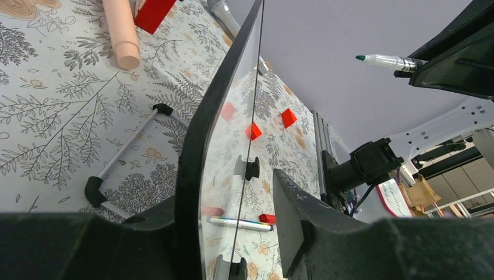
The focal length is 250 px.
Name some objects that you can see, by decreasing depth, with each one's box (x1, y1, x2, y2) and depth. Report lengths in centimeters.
- cardboard box: [399, 174, 440, 208]; 301.4 cm
- red block: [281, 108, 297, 128]; 59.6 cm
- wooden cylinder: [103, 0, 140, 70]; 29.9 cm
- white black rod frame: [84, 103, 188, 219]; 20.7 cm
- white marker: [355, 54, 425, 72]; 18.6 cm

